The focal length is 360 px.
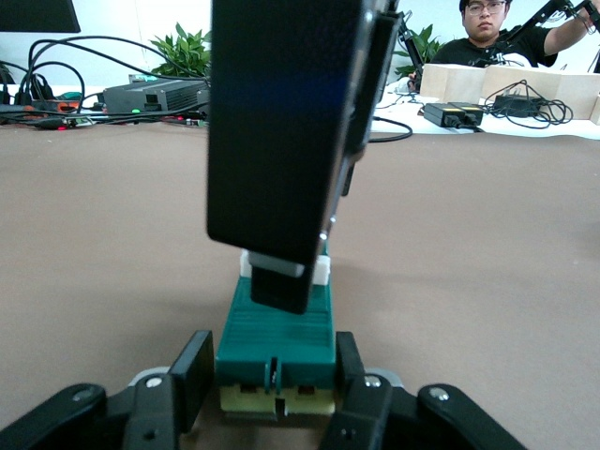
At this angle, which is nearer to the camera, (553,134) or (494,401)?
(494,401)

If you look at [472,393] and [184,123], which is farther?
[184,123]

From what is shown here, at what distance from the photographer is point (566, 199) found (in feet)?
1.148

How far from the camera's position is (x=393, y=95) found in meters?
1.107

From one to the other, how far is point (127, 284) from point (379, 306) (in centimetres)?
14.8

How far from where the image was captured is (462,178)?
1.318 ft

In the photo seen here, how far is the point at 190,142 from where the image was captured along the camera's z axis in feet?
1.725

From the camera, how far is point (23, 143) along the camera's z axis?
50.8 centimetres

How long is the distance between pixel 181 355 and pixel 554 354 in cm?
16.8

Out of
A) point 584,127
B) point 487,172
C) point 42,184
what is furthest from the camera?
point 584,127

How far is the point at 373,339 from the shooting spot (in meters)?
0.178

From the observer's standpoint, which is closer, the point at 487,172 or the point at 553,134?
the point at 487,172

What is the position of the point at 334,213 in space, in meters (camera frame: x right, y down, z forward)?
(0.010, -0.005, 0.114)

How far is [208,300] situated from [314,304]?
7.7cm

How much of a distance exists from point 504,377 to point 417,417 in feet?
0.255

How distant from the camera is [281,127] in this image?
0.276 ft

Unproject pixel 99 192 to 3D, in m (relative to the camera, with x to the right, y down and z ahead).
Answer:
(-0.195, -0.035, 0.347)

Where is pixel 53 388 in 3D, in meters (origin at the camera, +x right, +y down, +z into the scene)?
(-0.104, 0.067, 0.151)

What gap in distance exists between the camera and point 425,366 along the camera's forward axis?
0.163 m

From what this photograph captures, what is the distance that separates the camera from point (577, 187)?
38.1cm

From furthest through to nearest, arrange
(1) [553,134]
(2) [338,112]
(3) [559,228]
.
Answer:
(1) [553,134]
(3) [559,228]
(2) [338,112]

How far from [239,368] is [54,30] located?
835mm

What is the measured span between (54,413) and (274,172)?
87mm
